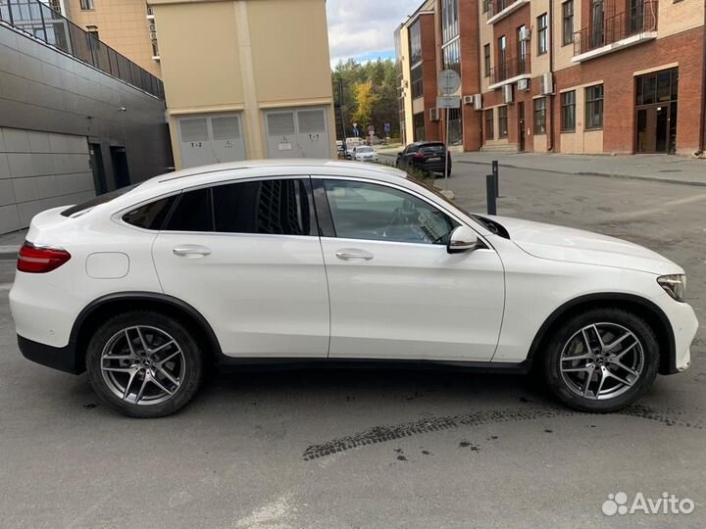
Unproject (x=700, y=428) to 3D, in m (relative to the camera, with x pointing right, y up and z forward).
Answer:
(2.17, -1.03, 3.59)

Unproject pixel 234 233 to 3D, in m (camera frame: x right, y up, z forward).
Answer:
(-0.76, 0.20, 3.71)

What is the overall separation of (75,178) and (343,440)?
16.0 metres

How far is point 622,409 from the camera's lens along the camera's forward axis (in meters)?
3.84

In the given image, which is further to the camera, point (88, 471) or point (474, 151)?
point (474, 151)

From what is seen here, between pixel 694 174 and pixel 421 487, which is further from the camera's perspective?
pixel 694 174

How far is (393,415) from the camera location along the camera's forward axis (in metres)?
3.85

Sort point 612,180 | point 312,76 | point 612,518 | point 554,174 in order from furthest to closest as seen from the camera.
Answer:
1. point 554,174
2. point 612,180
3. point 312,76
4. point 612,518

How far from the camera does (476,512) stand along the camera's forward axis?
2.84m

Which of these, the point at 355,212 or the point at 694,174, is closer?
the point at 355,212

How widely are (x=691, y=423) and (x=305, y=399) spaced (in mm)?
2539

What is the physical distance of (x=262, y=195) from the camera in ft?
12.5

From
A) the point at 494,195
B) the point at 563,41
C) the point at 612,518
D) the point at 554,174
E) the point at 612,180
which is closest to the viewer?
the point at 612,518

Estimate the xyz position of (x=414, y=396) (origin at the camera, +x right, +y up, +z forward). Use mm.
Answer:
(440, -948, 4133)

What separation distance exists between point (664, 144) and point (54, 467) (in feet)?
94.5

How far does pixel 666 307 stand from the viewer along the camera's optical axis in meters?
3.64

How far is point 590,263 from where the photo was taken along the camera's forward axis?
3.65 metres

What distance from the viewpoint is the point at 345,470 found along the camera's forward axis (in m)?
3.22

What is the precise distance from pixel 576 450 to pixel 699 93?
24.7m

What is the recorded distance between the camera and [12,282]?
8531 millimetres

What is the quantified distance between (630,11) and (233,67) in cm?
2103

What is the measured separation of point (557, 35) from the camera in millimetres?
34500

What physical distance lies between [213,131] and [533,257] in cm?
1356
